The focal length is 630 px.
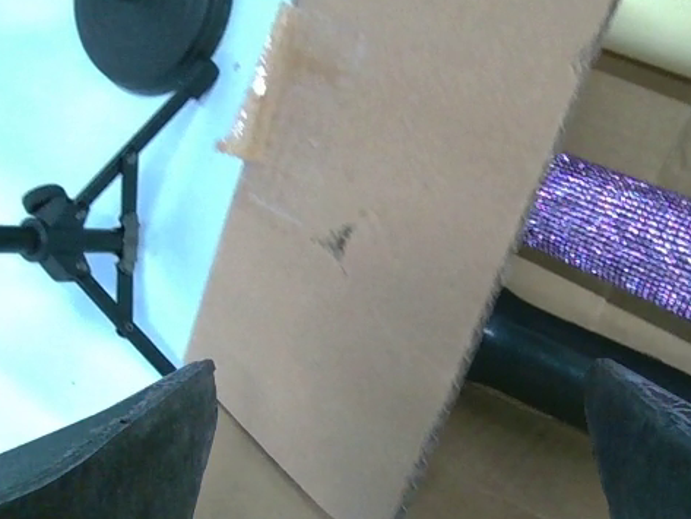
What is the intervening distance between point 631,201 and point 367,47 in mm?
116

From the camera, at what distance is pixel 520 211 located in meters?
0.130

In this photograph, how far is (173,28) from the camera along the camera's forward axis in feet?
1.176

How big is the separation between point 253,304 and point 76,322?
27.8 centimetres

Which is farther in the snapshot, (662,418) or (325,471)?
(325,471)

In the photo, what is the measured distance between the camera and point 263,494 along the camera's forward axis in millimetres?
184

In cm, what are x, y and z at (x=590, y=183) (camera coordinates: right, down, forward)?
(9.1, -2.8, 22.6)

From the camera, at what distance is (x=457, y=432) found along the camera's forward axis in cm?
22.3

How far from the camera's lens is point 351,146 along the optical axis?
165 mm

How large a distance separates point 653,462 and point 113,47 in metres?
0.370

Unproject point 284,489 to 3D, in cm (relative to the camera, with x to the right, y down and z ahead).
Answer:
(-1.8, 6.7, 18.2)

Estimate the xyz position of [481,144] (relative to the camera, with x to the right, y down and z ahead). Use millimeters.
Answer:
(30, -25, 138)

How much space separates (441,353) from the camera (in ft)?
0.462

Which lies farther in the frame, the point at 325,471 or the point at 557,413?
the point at 557,413

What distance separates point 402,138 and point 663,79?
0.154 m

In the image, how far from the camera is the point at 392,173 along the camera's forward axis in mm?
155

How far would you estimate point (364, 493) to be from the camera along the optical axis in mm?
154

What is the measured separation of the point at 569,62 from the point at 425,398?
0.079m

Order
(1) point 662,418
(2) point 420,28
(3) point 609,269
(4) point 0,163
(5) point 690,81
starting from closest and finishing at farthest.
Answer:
(1) point 662,418
(2) point 420,28
(3) point 609,269
(5) point 690,81
(4) point 0,163

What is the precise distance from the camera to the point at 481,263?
13.5 centimetres

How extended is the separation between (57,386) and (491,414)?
32.0cm

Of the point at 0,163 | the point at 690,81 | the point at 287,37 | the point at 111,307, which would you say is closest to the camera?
the point at 287,37
